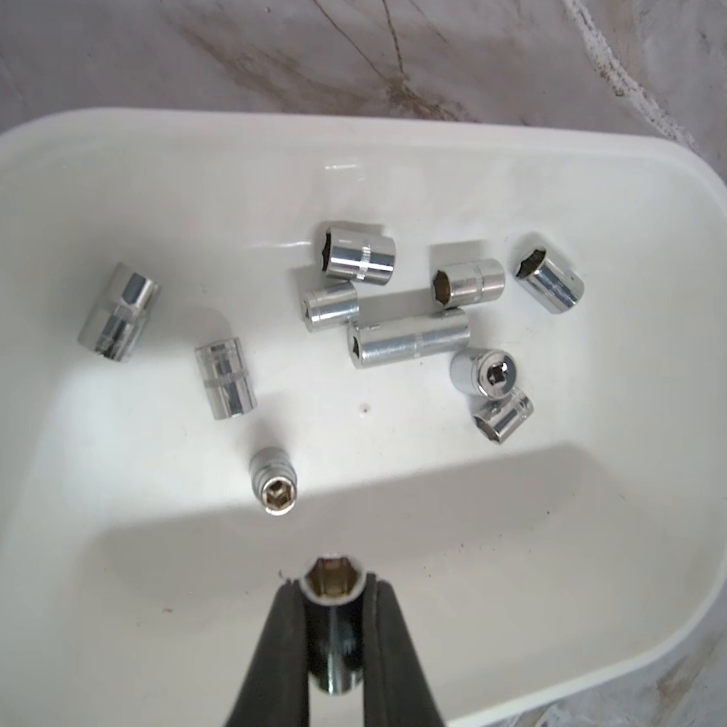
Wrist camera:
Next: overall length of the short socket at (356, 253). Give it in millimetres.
27 millimetres
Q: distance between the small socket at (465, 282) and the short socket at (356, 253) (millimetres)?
46 millimetres
